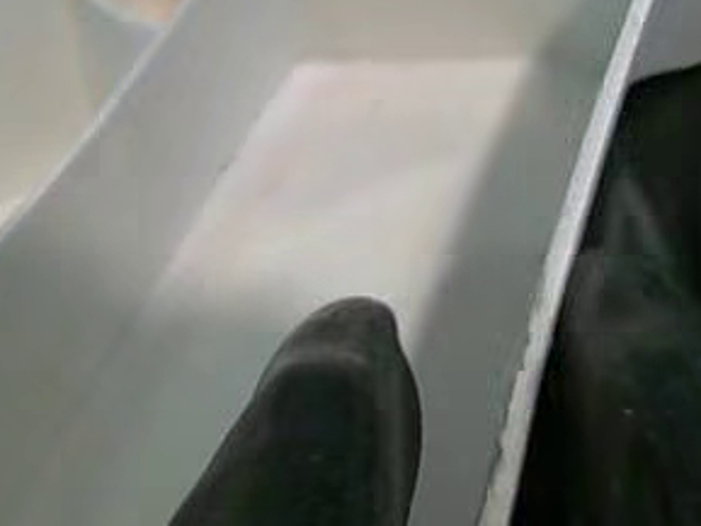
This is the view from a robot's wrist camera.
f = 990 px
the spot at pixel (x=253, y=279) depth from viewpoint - 149 millimeters
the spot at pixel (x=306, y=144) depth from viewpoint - 167 millimeters
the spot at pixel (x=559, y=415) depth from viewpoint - 84 millimeters
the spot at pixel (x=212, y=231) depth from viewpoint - 154 millimeters
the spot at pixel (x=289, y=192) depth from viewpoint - 160 millimeters
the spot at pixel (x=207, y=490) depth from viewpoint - 72 millimeters
